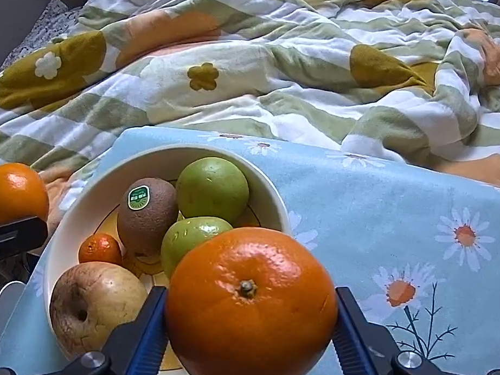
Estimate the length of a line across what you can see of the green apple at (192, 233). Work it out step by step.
True size ≈ 4.4 cm
Endpoints: (160, 258), (215, 217)
Apparent size = sqrt((215 - 160)^2 + (258 - 217)^2) = 69 px
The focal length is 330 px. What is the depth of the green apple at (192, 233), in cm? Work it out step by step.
Depth = focal length * true size / apparent size = 330 * 4.4 / 69 = 21.0 cm
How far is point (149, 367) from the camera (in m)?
0.086
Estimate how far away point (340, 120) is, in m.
0.537
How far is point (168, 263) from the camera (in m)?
0.206
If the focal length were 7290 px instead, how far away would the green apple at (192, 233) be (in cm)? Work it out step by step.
Depth = focal length * true size / apparent size = 7290 * 4.4 / 69 = 464.9 cm
